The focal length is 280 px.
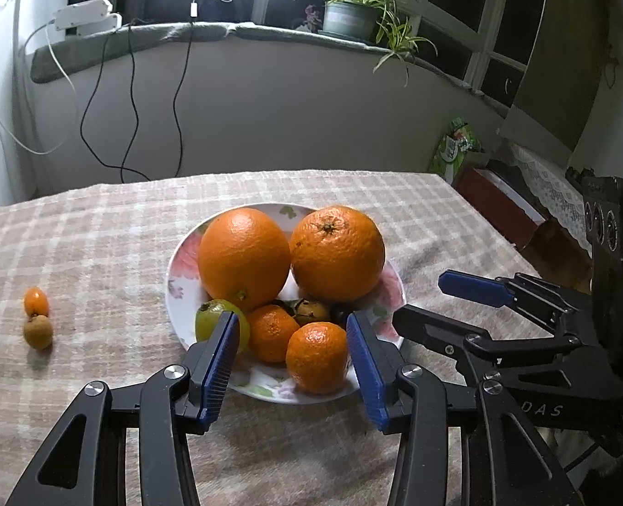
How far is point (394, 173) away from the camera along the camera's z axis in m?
0.452

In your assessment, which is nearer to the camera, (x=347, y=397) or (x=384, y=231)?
(x=347, y=397)

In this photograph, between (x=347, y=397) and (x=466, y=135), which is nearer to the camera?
(x=347, y=397)

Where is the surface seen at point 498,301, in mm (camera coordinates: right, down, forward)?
(133, 35, 165)

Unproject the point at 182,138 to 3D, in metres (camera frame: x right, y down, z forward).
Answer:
(-0.279, -0.249, 0.531)

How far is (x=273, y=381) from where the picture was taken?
0.152 m

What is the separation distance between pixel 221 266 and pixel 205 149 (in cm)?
51.5

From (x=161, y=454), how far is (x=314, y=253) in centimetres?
15.9

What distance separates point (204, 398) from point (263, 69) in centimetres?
60.4

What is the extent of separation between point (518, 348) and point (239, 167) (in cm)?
66.1

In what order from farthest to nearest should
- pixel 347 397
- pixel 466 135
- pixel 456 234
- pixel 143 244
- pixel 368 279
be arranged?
pixel 466 135 > pixel 456 234 > pixel 143 244 > pixel 368 279 > pixel 347 397

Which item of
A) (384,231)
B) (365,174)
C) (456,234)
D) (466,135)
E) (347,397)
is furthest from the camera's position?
(466,135)

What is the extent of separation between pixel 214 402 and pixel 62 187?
677 millimetres

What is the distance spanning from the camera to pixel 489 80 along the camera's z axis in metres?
1.539

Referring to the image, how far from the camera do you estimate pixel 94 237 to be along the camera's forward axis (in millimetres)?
219

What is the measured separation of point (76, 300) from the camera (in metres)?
0.171

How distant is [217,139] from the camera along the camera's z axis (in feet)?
1.869

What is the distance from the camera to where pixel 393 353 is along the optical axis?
0.092m

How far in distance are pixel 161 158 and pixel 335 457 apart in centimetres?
62.2

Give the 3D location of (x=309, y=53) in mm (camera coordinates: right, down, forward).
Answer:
(3, -434, 503)

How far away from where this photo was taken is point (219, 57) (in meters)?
0.433

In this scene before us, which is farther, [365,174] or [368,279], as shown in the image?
[365,174]

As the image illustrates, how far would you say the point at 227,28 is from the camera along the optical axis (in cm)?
39.6
